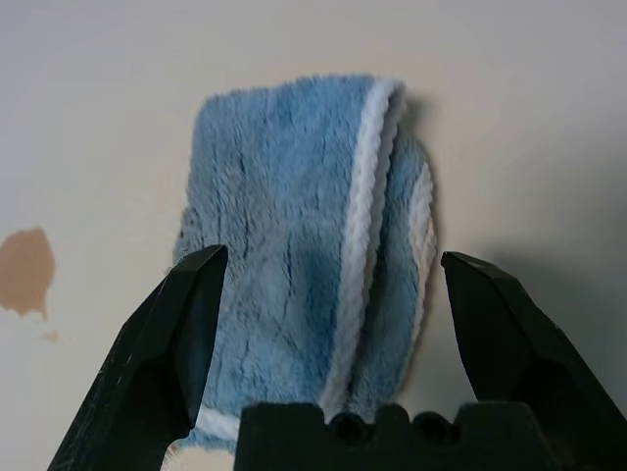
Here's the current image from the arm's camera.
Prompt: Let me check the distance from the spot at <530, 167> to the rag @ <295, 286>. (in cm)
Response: 10.2 centimeters.

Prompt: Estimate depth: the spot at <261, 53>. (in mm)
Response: 215 millimeters.

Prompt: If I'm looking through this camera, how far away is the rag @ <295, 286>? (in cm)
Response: 15.3 centimeters.

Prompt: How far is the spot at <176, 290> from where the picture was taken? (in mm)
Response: 90 millimeters.

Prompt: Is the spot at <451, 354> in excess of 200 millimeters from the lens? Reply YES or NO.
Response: NO.

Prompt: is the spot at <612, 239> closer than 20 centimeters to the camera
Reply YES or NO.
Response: YES.

